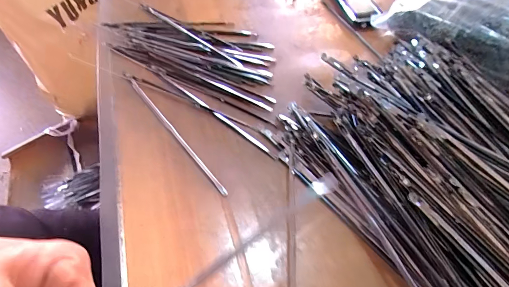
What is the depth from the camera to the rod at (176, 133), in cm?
30.1
